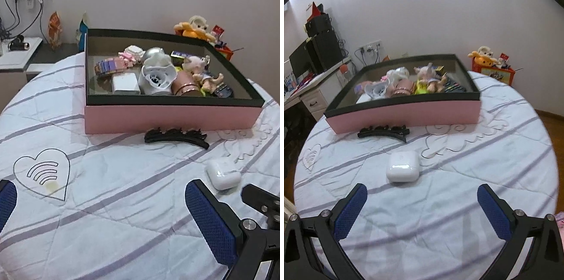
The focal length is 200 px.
- camera depth of point (246, 38): 122.6 cm.
- depth reading for the black hair clip at pixel (175, 134): 26.8 cm.
- estimated 3D distance, the pink box at pixel (170, 115) to the black hair clip at pixel (175, 134): 2.9 cm.
- 3D dist point (15, 45) to the low cabinet at pixel (11, 63): 15.1 cm.
